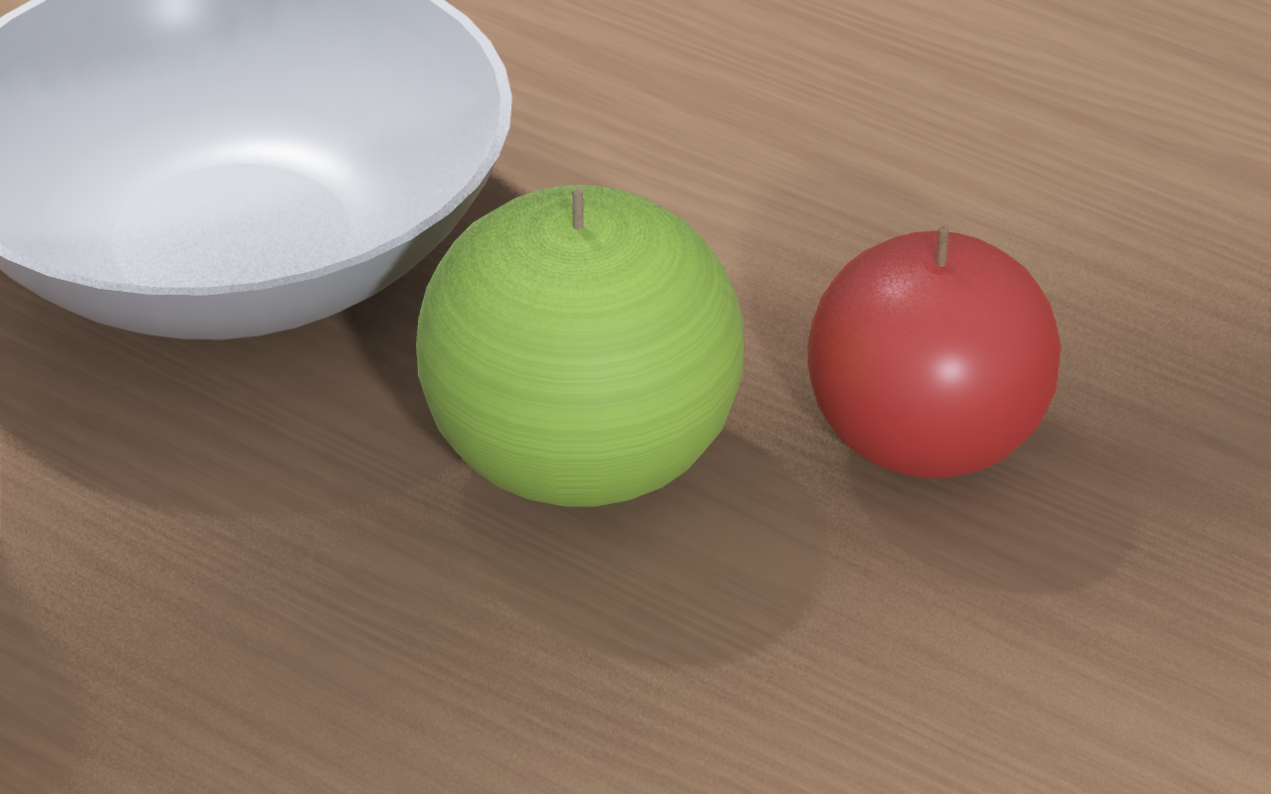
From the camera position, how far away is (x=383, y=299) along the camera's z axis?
31.15 inches

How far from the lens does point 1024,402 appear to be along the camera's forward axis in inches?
27.89

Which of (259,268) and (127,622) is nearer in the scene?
(127,622)

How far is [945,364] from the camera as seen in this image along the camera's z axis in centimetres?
69.9

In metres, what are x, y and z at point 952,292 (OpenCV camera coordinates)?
(0.075, -0.025, 0.704)

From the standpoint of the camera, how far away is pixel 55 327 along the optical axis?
783 mm

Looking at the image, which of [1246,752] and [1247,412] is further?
[1247,412]

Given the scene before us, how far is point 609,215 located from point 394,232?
0.117 metres

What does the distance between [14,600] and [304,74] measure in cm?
20.0

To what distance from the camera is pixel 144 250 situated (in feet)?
2.627

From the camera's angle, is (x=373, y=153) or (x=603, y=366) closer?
(x=603, y=366)

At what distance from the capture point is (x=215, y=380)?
0.766 meters

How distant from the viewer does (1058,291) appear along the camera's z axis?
79.3 centimetres

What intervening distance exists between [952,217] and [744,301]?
2.69 inches

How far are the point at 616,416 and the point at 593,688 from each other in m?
0.062

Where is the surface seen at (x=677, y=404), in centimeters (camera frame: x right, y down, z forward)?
(1.0, 0.2, 69.1)

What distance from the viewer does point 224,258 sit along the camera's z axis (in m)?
0.798
